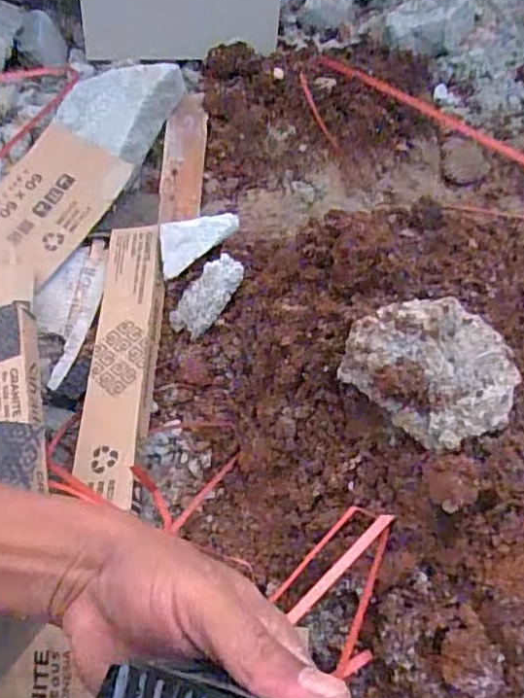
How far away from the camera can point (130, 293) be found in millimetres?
793

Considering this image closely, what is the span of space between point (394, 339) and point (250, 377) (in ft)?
0.613

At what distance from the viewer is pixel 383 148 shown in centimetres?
97.0

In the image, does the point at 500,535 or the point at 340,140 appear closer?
the point at 500,535

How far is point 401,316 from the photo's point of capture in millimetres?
562

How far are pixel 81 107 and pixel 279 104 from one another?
1.039 feet

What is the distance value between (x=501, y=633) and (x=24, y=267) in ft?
2.199

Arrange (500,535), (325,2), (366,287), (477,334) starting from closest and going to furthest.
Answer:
1. (500,535)
2. (477,334)
3. (366,287)
4. (325,2)

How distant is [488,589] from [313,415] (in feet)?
0.712

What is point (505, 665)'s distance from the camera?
0.502 metres

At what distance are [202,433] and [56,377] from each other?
21.1 cm

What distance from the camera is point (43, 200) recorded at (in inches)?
33.98

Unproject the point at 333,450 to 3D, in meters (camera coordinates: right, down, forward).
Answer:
(0.068, 0.102, 0.604)

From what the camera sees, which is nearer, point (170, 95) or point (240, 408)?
point (240, 408)

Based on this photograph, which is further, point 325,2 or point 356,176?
point 325,2

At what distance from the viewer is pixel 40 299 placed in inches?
31.36

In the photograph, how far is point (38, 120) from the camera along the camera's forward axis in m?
0.962

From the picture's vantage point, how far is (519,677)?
498 millimetres

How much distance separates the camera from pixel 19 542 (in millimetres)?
265

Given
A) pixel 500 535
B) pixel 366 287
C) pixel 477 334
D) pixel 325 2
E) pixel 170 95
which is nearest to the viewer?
pixel 500 535

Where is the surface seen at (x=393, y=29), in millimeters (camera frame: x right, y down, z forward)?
(219, -553, 1097)

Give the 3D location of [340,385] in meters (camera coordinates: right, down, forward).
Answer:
(0.075, 0.037, 0.612)

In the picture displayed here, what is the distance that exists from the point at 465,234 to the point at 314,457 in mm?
342
